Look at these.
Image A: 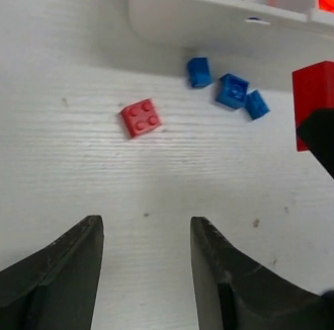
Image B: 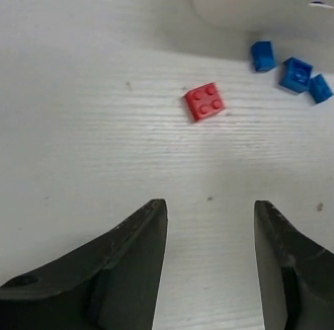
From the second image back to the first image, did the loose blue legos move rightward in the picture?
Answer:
no
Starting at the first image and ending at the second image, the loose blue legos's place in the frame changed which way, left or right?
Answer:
right
